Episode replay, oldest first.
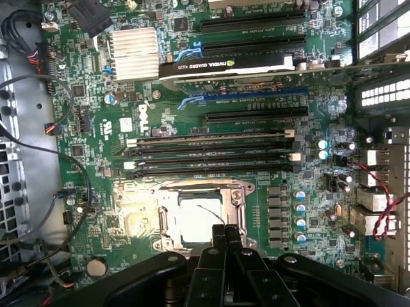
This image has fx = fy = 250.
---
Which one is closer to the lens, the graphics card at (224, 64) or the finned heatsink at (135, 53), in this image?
graphics card
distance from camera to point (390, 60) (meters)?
0.155
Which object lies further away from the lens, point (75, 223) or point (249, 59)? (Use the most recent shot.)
point (75, 223)
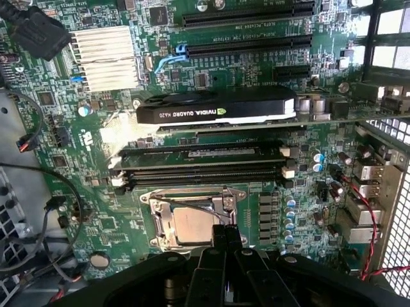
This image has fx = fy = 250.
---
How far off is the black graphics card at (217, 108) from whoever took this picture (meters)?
0.137
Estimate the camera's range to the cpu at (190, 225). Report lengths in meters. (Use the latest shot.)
0.248
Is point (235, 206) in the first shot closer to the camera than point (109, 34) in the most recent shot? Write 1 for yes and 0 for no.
0
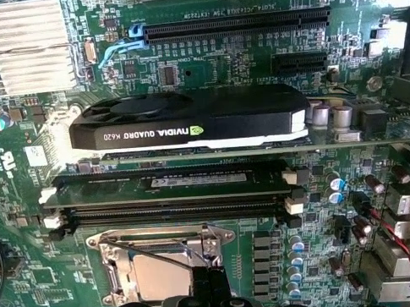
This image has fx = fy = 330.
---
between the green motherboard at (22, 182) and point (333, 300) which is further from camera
point (333, 300)
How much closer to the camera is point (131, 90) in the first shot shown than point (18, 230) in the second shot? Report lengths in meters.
0.046
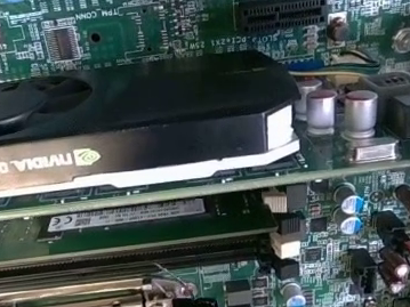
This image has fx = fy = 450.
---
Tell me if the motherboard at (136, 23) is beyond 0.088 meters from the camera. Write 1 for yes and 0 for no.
1
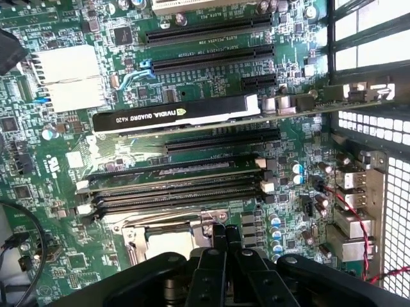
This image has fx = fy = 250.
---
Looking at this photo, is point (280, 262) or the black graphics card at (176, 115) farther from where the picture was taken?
black graphics card at (176, 115)
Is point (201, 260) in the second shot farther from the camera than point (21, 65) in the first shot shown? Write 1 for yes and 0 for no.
0
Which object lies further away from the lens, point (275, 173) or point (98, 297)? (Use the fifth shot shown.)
point (275, 173)
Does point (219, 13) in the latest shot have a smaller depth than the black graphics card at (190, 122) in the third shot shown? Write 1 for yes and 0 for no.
0
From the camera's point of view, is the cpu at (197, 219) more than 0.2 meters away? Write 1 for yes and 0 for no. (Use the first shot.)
1
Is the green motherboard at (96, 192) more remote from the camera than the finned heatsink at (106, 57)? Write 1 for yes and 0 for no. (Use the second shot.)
1
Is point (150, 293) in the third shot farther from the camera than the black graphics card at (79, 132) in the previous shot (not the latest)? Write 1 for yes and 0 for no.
1
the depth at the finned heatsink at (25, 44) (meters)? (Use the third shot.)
0.167
